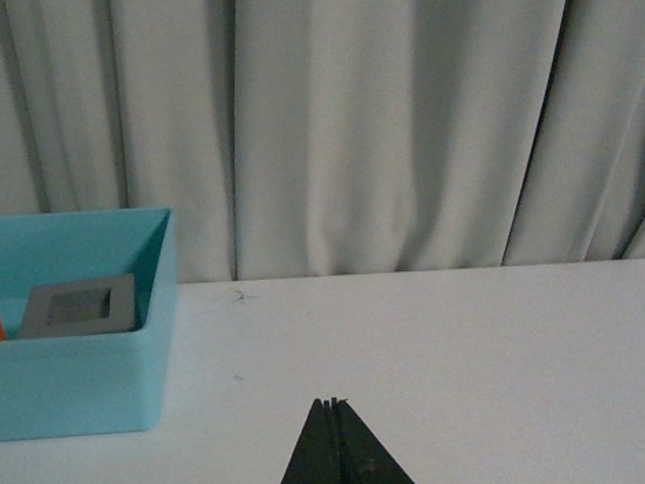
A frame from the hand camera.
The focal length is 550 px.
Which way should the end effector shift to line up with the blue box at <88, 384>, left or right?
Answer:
left
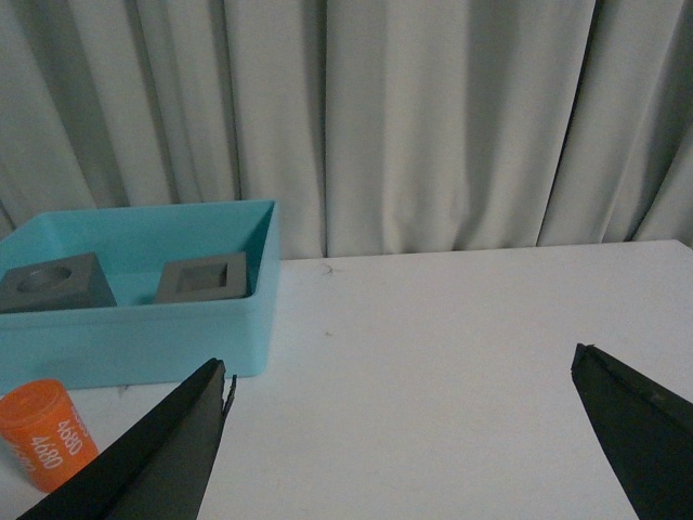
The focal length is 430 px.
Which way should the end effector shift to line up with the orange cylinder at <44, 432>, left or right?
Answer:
left
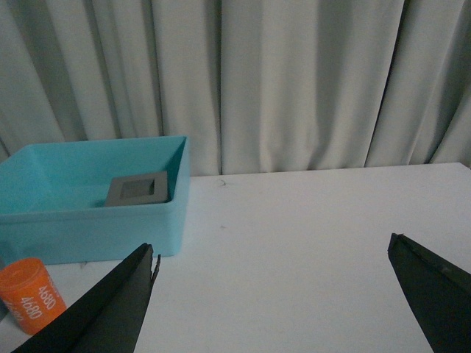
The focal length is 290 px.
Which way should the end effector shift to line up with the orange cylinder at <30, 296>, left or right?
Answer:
left
